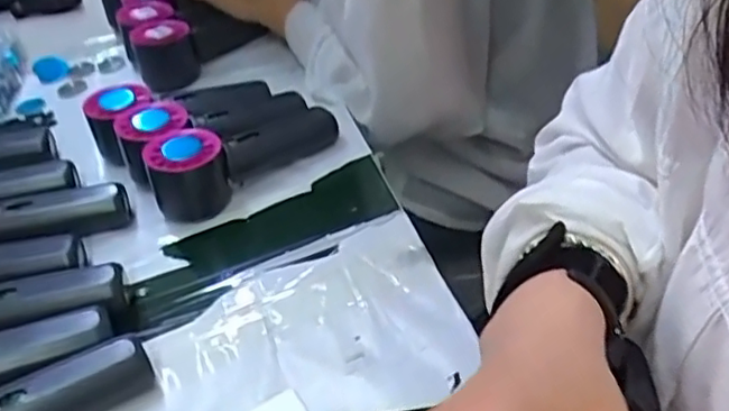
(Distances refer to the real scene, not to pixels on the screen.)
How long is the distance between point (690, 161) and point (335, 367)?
0.224 metres

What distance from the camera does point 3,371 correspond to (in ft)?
1.368

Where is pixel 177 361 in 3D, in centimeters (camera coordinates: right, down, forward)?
(-11.8, 9.9, 44.6)

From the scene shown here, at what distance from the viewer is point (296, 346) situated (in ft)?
1.415

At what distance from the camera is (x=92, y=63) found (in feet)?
2.550

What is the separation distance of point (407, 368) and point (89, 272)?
221 millimetres

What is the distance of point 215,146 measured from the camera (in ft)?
1.726

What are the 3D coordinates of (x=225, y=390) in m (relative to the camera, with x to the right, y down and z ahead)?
(-0.081, 0.108, 0.411)

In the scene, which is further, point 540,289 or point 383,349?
point 383,349

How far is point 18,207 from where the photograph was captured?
0.531 metres

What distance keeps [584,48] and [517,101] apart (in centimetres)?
9.5

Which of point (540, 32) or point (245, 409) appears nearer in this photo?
point (245, 409)

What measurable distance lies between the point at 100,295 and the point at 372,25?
303mm

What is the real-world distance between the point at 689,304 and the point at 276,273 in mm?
280

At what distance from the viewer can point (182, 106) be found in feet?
1.931

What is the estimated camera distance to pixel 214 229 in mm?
542

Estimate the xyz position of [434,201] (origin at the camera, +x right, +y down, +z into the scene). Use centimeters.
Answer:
(7.8, -0.4, 77.8)

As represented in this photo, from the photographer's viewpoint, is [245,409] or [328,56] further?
[328,56]

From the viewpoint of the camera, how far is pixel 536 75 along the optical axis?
2.261 feet

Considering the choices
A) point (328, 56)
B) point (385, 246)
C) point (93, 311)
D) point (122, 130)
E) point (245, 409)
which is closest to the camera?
point (245, 409)

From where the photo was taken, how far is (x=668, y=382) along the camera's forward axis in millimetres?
307

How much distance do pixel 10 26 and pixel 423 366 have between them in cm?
73.0

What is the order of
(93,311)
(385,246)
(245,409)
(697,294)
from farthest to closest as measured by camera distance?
(385,246) > (93,311) > (245,409) > (697,294)
